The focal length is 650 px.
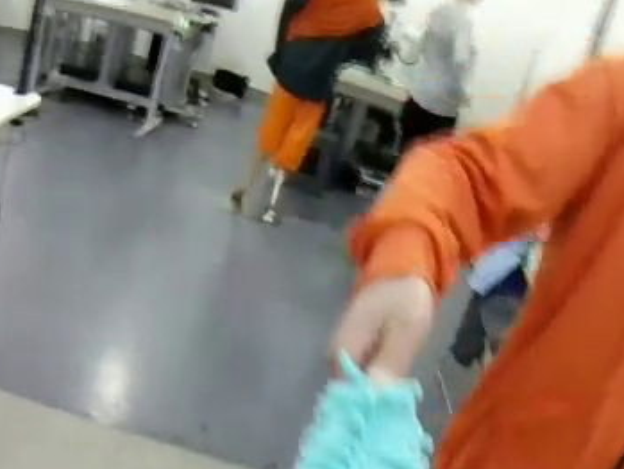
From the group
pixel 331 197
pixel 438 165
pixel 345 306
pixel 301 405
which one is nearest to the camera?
pixel 438 165

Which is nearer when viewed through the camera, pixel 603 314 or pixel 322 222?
pixel 603 314

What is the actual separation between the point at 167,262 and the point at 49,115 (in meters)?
1.947

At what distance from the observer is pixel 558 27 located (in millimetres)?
3862

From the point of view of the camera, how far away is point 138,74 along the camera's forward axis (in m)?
4.690

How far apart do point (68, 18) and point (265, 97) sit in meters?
1.903

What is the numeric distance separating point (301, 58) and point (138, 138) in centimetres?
147.4

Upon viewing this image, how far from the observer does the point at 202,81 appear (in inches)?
213.93

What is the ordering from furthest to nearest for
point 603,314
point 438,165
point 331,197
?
point 331,197 → point 603,314 → point 438,165

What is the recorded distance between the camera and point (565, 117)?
661 millimetres

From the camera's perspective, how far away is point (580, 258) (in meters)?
0.689

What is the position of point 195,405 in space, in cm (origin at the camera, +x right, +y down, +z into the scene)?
(-38.6, 56.6, 208.0)

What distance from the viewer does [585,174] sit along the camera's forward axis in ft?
2.200

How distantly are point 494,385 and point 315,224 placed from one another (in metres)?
3.007

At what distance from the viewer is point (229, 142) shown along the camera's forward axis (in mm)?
4646

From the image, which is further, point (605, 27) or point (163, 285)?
point (605, 27)

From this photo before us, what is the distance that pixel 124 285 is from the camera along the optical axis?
259.4 cm

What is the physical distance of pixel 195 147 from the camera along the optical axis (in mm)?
4324

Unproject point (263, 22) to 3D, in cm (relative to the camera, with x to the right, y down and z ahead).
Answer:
(-40.3, -187.0, 549.2)

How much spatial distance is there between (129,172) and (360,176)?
1606 millimetres

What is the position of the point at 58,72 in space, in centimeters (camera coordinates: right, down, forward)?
(-190.6, -127.2, 458.7)

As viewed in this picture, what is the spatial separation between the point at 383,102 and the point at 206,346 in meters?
2.281

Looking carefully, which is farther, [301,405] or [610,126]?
[301,405]
